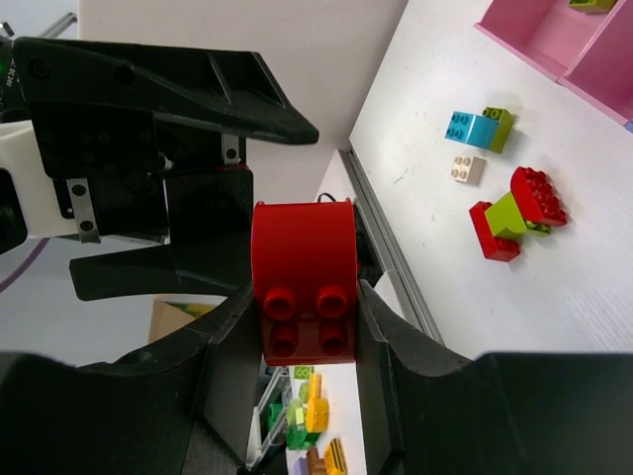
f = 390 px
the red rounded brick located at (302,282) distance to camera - 116 mm
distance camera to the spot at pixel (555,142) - 381 mm
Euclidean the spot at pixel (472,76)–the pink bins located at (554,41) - 124 mm
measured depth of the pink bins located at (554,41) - 396 mm
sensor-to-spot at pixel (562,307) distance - 349 mm
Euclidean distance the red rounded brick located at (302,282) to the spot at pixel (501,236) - 338 mm
